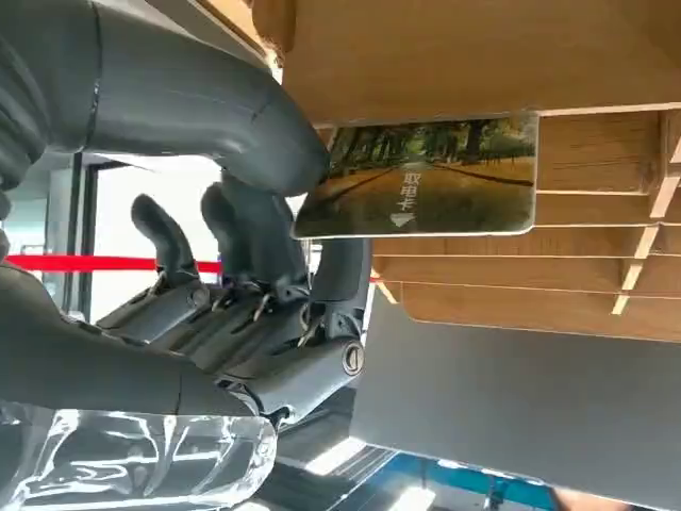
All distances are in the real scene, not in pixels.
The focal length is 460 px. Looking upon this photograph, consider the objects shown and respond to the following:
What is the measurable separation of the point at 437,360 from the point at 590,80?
0.857 feet

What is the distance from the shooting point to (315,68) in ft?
0.438

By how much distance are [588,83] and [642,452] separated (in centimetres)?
25.7

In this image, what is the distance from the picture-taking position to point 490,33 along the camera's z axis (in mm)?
116

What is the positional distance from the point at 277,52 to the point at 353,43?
0.94 inches

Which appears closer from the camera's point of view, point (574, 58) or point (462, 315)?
point (574, 58)

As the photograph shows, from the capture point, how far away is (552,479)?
0.925ft

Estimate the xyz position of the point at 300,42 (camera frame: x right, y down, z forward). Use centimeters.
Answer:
(-1.2, -6.4, 13.7)

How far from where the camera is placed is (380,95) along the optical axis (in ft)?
0.408

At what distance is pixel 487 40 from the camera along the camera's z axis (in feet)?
0.378

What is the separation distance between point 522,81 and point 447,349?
0.257m

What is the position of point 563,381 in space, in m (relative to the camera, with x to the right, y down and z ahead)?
(0.145, 0.082, 0.303)

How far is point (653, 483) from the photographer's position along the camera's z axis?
0.866 ft

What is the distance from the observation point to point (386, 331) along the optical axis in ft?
1.191

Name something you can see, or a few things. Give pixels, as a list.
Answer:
- landscape-printed card (422, 177)

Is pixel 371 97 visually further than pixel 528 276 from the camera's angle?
No

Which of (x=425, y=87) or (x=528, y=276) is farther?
(x=528, y=276)

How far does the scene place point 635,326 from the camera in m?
0.203
